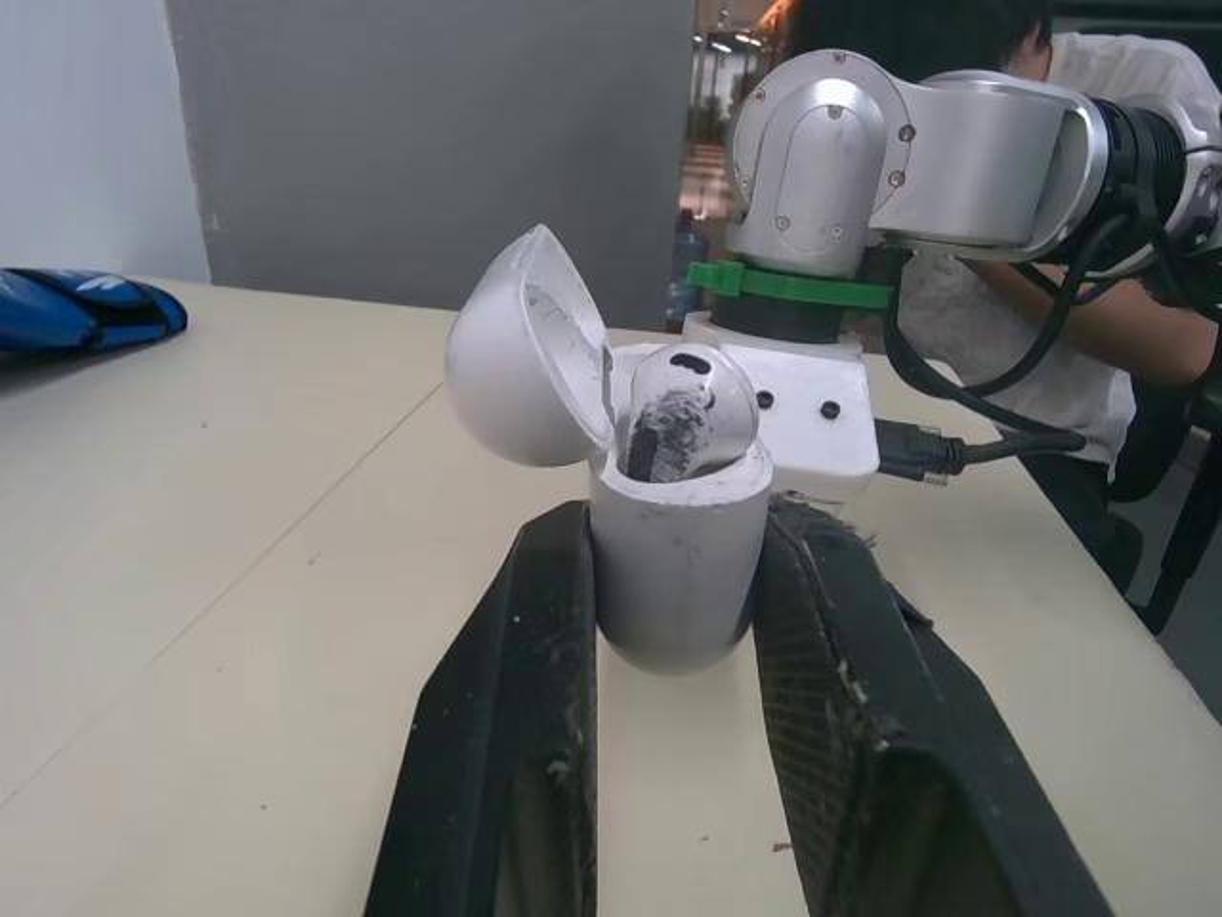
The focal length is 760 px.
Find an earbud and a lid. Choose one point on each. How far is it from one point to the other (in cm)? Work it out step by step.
Earbud: pixel (694, 421), depth ≈ 8.0 cm
Lid: pixel (527, 354), depth ≈ 7.0 cm
Difference in the image plane ≈ 1.7 cm
Depth difference = 8.0 − 7.0 = 1.0 cm
Distance = √(difference in the image plane² + depth difference²) = √(1.7² + 1.0²) = 2.0 cm
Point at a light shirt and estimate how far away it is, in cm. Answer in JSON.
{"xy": [951, 316], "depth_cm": 87.7}
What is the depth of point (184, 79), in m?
0.756
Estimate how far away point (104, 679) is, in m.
0.262
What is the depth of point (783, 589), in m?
0.077
